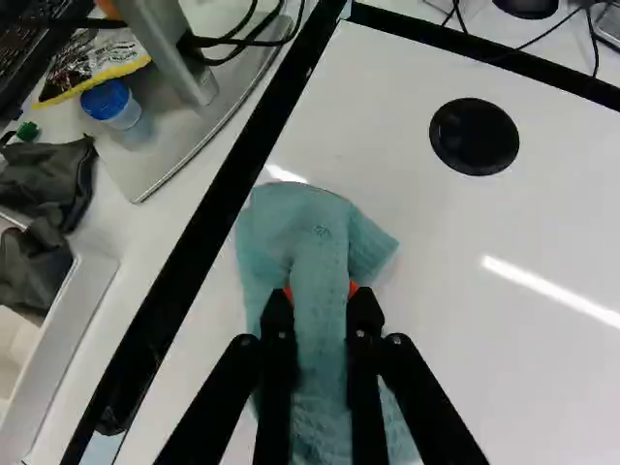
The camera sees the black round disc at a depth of 9.1 inches.
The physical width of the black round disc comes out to 3.5 inches.
